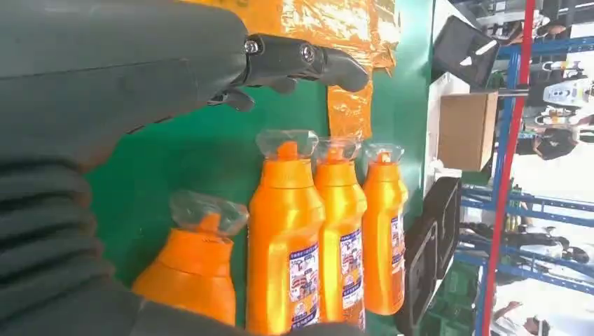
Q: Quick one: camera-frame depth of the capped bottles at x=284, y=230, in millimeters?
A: It's about 295 millimeters away.
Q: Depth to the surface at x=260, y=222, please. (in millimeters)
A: About 302 millimeters.
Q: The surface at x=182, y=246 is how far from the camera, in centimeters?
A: It's about 22.6 centimeters away.
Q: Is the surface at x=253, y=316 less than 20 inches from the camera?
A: Yes.
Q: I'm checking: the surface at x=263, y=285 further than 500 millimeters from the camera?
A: No.
